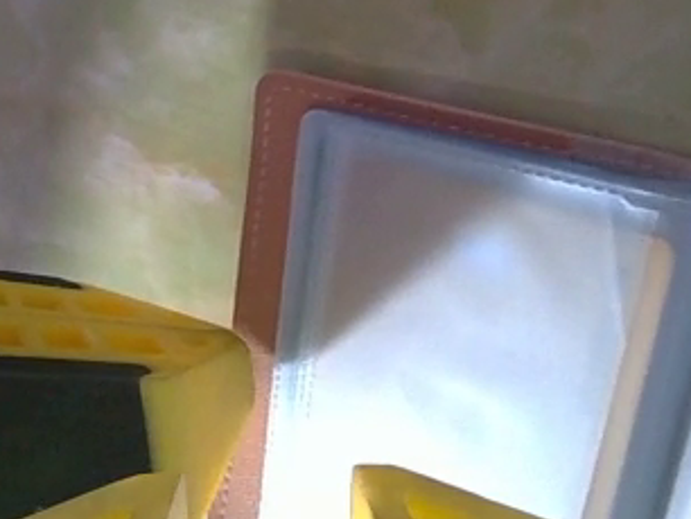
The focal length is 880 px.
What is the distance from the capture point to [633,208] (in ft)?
0.415

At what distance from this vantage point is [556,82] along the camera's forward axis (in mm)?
141

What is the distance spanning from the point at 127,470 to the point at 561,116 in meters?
0.089

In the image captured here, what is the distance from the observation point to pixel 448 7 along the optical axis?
0.147 metres

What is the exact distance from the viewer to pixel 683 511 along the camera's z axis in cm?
13.6

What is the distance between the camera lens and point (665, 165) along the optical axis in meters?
0.136

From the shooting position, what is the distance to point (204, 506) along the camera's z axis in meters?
0.154

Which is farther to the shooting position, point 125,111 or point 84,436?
point 125,111

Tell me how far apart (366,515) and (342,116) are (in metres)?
0.084

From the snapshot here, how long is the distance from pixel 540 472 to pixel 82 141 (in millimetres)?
123

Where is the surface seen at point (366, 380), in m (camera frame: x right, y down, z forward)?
(0.003, 0.021, 0.159)

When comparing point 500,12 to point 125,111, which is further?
point 125,111

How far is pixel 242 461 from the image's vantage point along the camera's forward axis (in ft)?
0.626

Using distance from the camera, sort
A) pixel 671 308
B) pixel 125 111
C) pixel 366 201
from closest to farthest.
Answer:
pixel 671 308 → pixel 366 201 → pixel 125 111

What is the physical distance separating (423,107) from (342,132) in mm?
15

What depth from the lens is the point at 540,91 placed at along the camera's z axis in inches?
5.63

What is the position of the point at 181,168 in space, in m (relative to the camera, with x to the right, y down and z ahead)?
(-0.035, -0.020, 0.186)

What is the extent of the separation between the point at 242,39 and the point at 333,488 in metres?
0.088

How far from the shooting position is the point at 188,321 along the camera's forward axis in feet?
0.562

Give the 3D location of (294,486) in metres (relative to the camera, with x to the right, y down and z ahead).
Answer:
(-0.010, 0.044, 0.176)

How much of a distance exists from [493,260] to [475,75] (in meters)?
0.032

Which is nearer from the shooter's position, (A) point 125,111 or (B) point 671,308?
(B) point 671,308

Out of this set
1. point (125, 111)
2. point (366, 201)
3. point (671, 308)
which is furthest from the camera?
point (125, 111)
